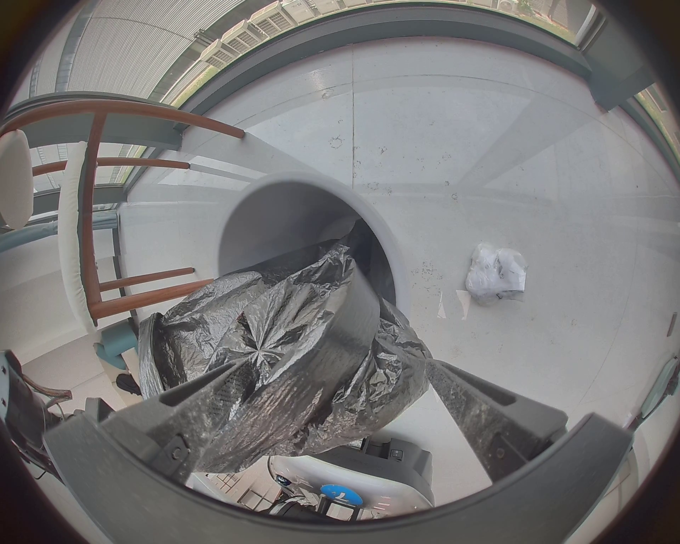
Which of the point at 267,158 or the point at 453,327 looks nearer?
the point at 453,327

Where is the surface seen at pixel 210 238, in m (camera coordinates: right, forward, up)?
(-0.436, 0.549, 0.118)

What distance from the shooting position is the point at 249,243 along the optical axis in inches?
8.34

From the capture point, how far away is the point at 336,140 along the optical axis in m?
0.338

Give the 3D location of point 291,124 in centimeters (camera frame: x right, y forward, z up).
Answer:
(-11.2, 36.3, 35.7)

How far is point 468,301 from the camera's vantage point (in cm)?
31.5

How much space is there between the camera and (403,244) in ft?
1.116

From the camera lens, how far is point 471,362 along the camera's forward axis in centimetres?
33.2

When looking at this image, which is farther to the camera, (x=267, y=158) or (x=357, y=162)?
(x=267, y=158)

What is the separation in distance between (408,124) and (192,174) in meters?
0.741

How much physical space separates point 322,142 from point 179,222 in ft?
2.288

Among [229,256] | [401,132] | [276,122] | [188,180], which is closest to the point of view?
[229,256]

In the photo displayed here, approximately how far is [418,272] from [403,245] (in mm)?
60

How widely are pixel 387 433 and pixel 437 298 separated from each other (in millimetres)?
473

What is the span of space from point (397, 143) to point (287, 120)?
0.277 m

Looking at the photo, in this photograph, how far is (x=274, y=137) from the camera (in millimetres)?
386

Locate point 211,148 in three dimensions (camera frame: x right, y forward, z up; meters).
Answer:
(-0.425, 0.472, 0.417)

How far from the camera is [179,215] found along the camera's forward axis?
0.611 m

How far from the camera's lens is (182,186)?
57.1cm

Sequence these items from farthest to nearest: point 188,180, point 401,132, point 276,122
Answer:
point 188,180 > point 276,122 > point 401,132

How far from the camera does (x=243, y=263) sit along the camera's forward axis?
0.216 meters

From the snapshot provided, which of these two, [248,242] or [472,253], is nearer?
[248,242]

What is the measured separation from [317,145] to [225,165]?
0.321 metres
